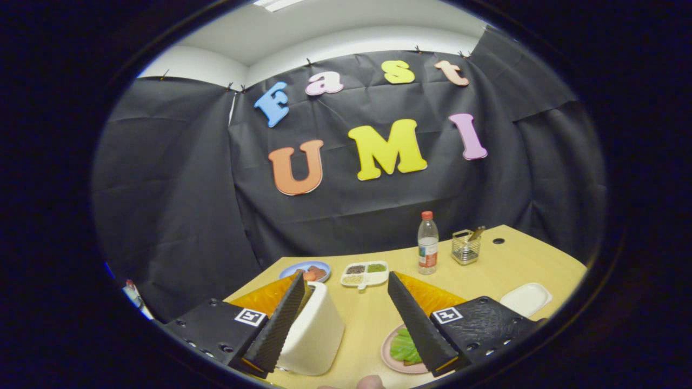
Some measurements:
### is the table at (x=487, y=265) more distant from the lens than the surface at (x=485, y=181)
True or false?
False.

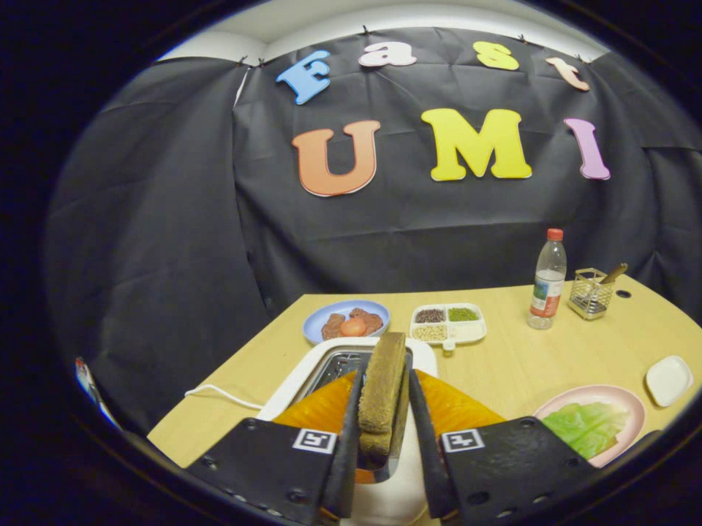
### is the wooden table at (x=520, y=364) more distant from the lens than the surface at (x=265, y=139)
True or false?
False.

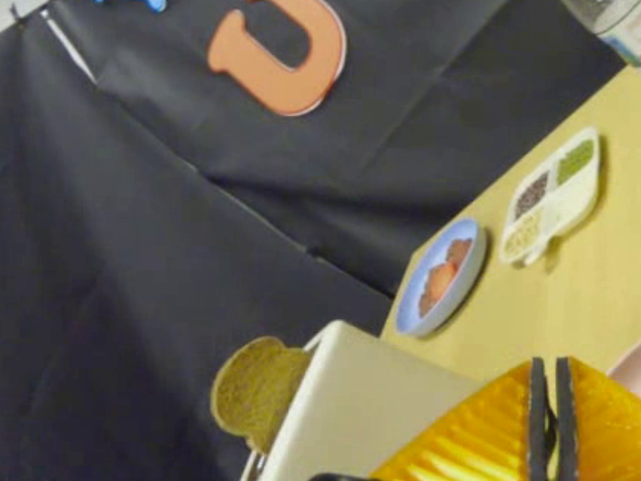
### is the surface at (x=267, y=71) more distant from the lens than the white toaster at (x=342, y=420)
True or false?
True.

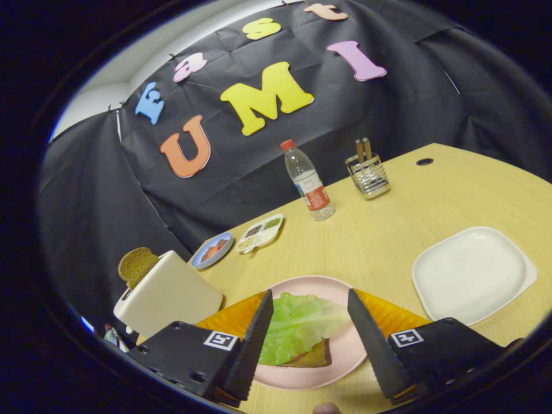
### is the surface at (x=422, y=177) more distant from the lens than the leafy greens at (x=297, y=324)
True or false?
True.

